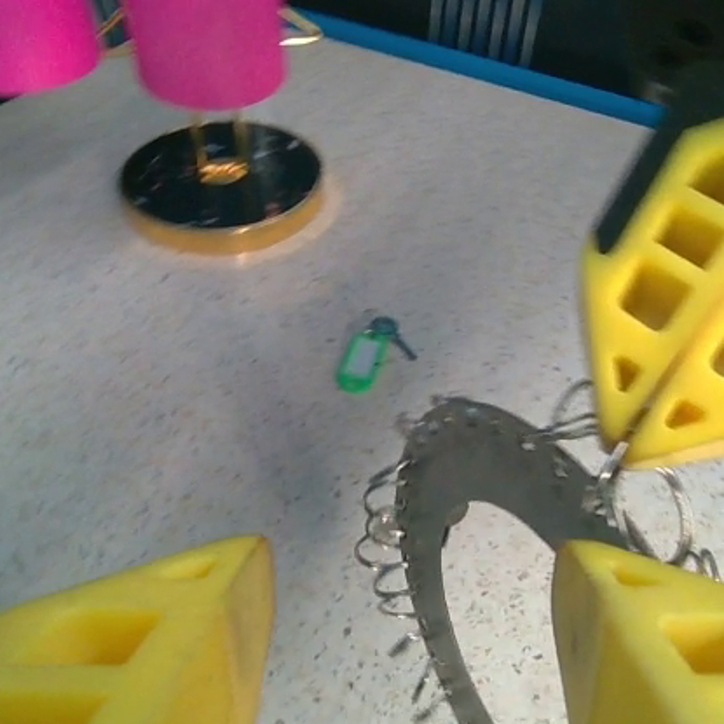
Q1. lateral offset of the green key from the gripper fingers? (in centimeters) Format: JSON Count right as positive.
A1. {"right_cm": -3.3}

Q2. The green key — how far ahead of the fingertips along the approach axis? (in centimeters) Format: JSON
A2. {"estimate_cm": 29.8}

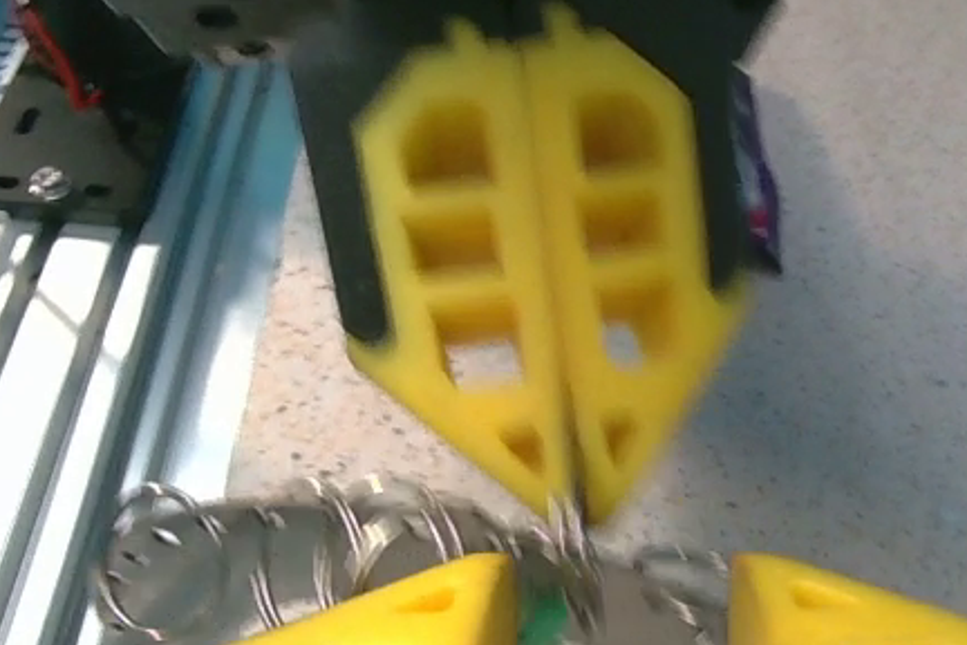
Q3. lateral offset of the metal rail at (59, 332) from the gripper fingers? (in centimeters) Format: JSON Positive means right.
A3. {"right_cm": -21.0}

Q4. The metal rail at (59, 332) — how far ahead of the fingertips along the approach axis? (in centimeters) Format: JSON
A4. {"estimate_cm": 21.4}

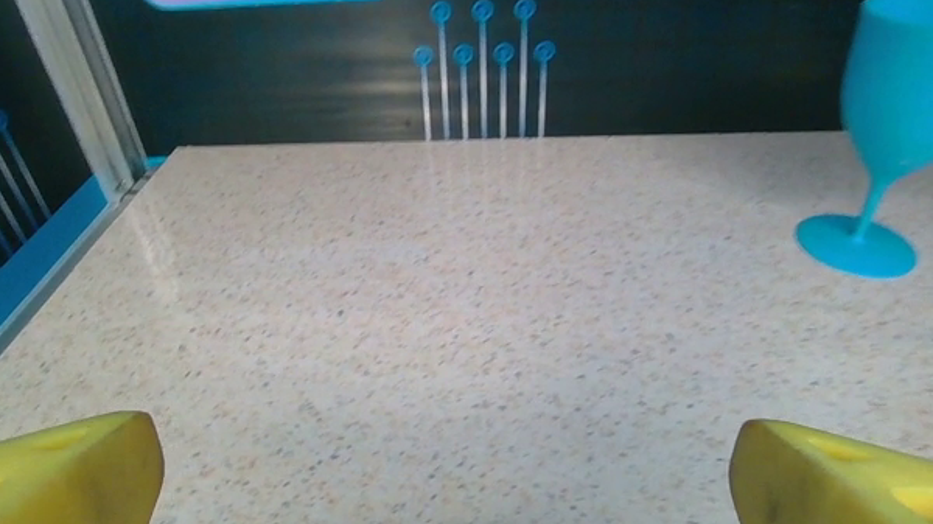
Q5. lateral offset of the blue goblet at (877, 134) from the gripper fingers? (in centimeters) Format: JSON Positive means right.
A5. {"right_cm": 26.3}

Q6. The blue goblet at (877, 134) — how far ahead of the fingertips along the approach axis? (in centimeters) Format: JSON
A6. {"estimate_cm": 28.8}

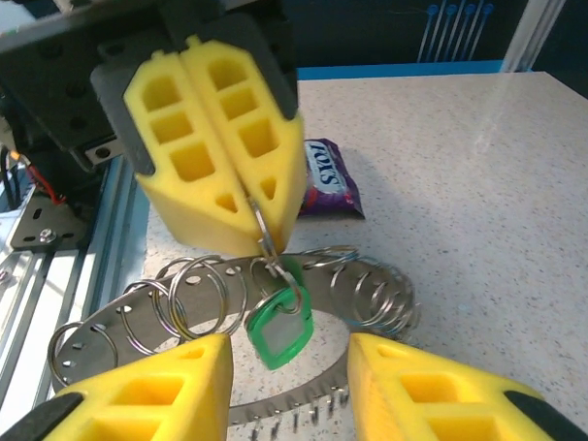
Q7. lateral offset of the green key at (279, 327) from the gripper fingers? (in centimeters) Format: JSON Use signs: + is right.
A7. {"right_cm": -0.3}

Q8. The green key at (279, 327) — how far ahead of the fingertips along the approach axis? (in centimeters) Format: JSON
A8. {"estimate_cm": 1.8}

